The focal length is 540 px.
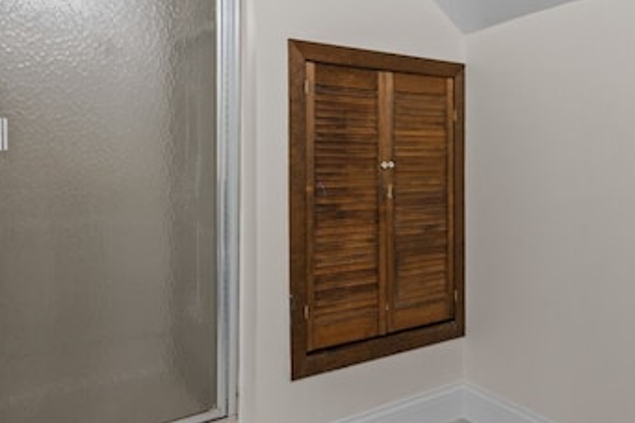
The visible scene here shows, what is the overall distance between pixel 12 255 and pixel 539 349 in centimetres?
160

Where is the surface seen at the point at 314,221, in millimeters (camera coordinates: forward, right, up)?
(1762, 1, -31)

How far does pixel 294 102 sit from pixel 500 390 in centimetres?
128

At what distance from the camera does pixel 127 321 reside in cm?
167

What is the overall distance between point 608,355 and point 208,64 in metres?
1.52

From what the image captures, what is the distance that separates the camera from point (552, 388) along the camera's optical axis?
68.5 inches

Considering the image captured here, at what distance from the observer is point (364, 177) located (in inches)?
72.2

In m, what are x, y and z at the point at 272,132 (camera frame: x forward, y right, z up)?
(1.69, -0.13, 0.25)

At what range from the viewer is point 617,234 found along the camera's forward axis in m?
1.50

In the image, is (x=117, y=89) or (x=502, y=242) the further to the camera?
(x=502, y=242)

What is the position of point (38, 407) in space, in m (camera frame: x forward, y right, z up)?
(1.59, -0.73, -0.52)

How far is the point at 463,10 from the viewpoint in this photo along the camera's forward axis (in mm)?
1897

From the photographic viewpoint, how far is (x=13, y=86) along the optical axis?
150 centimetres

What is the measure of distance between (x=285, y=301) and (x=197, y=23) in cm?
90

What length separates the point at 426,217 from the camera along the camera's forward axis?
6.48 ft

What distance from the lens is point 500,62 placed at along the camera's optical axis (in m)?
1.87

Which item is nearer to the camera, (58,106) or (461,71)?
(58,106)

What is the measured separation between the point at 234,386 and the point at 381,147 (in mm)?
914

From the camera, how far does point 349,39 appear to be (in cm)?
178

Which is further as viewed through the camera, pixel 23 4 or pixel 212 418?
pixel 212 418

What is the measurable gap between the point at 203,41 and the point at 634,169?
1348 millimetres
